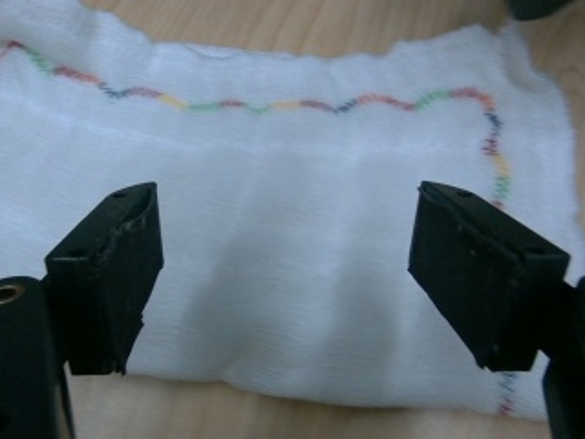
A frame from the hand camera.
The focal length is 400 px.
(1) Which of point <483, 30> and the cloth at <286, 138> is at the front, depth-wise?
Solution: cloth at <286, 138>
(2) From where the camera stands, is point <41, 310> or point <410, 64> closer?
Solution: point <41, 310>
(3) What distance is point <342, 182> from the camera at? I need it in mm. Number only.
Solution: 158
